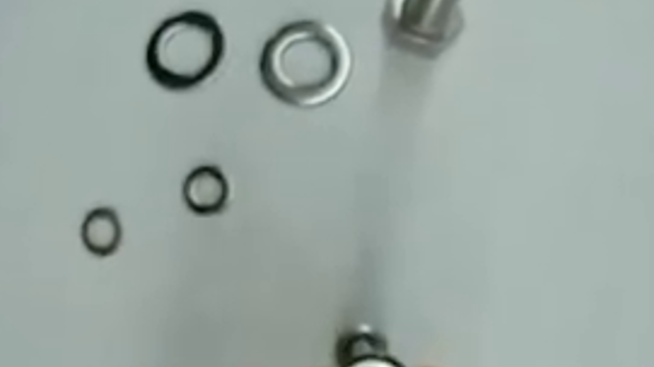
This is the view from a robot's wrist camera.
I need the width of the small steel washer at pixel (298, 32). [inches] around 1.4 inches
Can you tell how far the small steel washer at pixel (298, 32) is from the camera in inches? around 8.0 inches
